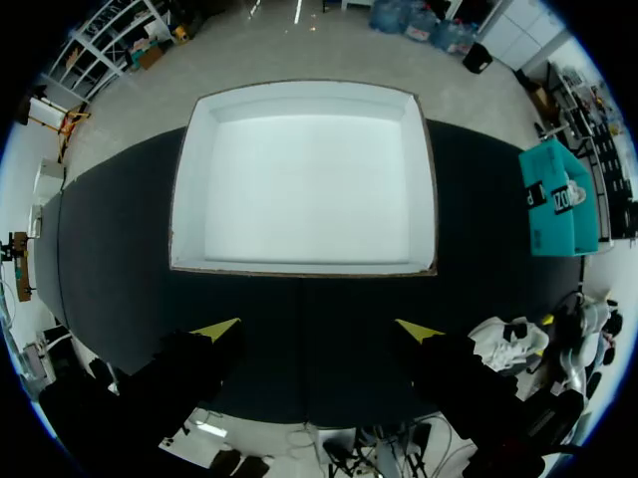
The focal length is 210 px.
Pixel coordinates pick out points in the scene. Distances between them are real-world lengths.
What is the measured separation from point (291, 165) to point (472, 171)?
381mm

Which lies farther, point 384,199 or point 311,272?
point 384,199

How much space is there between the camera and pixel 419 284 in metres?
0.35

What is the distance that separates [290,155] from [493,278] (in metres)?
0.50

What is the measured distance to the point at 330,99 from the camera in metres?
0.30

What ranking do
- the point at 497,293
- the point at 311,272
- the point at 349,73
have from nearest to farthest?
the point at 311,272, the point at 497,293, the point at 349,73

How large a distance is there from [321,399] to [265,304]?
239 mm

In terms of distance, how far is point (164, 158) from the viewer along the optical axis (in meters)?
0.36

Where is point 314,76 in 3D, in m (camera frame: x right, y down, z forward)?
(-0.014, -0.470, 0.449)

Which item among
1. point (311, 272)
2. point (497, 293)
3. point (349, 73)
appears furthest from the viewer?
point (349, 73)

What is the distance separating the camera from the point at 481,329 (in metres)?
0.31

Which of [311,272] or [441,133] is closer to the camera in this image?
[311,272]

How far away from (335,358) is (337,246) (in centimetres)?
20.7

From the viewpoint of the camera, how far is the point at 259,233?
349 millimetres

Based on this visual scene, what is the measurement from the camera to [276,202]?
0.35 metres

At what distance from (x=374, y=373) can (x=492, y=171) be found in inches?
20.58

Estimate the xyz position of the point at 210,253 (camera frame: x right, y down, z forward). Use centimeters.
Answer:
(-19.8, 1.6, 34.8)

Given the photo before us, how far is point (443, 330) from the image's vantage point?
1.141 ft

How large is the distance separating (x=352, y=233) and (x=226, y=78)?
23.68 inches

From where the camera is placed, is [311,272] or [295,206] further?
[295,206]

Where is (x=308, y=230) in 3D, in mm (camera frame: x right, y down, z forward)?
(-18, -23, 349)

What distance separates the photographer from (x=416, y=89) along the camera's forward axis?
429 millimetres

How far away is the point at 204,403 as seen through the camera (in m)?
0.35
